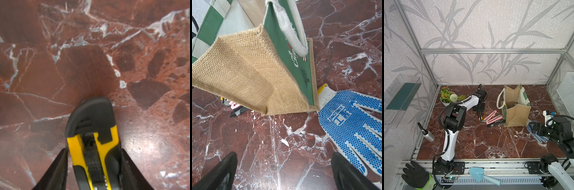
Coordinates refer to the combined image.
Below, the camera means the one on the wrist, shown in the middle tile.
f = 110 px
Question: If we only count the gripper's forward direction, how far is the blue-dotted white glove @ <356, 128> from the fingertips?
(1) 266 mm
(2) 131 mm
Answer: (2)

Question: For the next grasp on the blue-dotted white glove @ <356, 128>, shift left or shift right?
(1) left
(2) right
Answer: (2)

